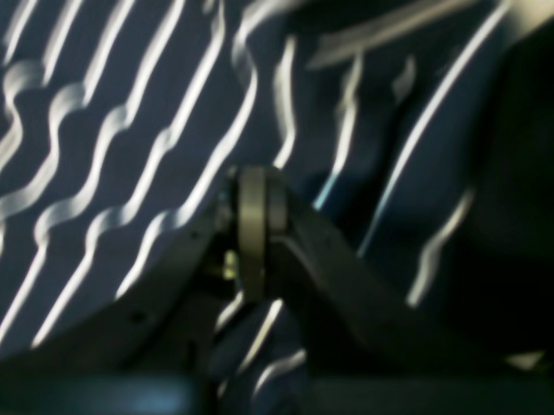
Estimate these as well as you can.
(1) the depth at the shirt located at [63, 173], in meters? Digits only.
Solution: 0.181
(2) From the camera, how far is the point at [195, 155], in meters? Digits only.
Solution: 0.168
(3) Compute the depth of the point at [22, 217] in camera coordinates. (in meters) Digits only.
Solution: 0.186
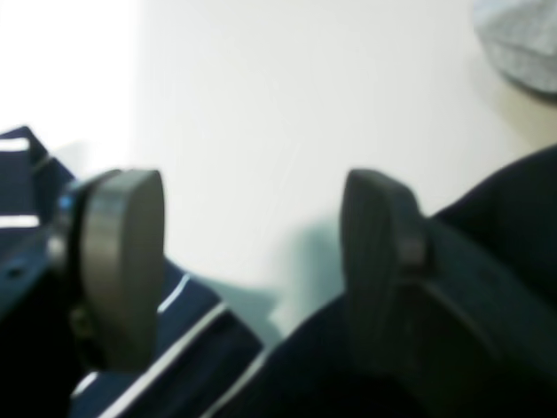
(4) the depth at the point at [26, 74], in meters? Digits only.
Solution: 0.202
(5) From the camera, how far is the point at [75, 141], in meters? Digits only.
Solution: 0.195
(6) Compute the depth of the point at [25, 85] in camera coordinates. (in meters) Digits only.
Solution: 0.200
